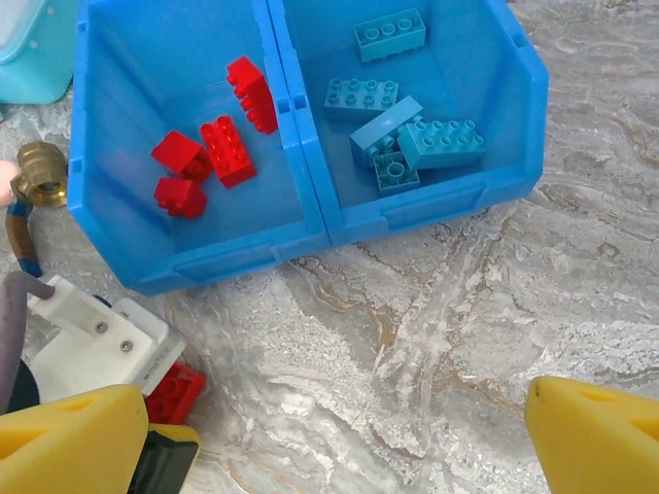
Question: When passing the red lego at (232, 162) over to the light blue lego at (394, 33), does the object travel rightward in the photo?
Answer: yes

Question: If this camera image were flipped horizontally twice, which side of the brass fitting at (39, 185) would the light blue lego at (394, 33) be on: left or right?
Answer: right

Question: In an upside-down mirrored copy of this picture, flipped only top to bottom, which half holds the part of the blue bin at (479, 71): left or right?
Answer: right

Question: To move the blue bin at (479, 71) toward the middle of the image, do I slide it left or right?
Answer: left

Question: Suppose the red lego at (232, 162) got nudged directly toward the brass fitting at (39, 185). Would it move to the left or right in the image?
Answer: left

